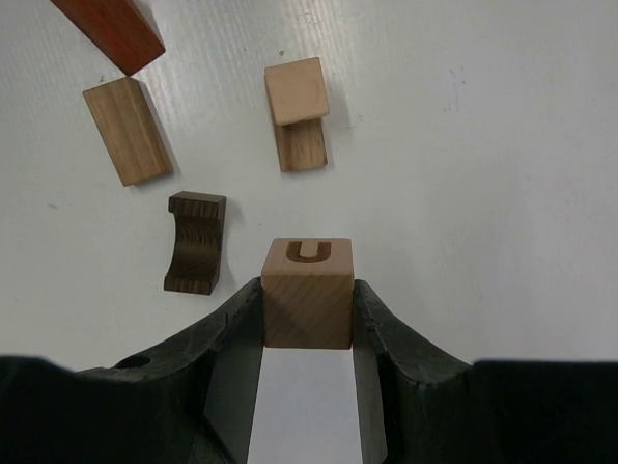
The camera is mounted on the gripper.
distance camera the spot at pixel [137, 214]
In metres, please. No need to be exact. 0.27
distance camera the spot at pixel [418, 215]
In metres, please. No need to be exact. 0.28
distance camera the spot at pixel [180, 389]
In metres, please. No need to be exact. 0.06
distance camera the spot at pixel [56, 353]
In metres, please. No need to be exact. 0.30
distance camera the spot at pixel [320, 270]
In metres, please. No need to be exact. 0.13
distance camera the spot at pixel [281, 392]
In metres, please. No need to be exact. 0.31
